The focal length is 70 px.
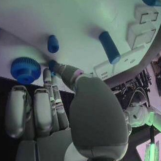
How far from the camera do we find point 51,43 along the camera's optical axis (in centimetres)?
6.1

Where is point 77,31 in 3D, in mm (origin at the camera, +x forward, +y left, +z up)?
(74, 2, 49)

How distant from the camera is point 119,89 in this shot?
1407mm

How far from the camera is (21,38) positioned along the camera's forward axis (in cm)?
4.9

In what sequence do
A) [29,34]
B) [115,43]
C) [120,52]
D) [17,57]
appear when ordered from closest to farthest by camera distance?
[29,34]
[17,57]
[115,43]
[120,52]

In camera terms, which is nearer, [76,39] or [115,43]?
[76,39]

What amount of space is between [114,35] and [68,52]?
8.0 centimetres

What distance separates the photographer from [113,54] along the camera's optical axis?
0.07 m

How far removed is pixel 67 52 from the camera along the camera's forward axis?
0.329 feet

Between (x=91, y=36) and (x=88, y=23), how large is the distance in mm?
19

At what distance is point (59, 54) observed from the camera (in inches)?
3.85

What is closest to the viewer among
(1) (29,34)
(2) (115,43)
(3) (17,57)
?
(1) (29,34)

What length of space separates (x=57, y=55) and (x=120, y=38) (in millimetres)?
116

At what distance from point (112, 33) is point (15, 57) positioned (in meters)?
0.16

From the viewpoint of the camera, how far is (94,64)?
17.0cm

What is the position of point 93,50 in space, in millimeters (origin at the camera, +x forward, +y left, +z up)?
(115, -23, 44)

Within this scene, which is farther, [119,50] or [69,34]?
[119,50]

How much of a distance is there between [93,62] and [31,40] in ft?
0.44

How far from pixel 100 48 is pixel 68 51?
0.06 meters

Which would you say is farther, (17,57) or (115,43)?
(115,43)

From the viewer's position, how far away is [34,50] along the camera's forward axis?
0.08m

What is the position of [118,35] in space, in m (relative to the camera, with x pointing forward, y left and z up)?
(0.099, -0.068, 0.064)

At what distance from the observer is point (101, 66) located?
7.11 inches
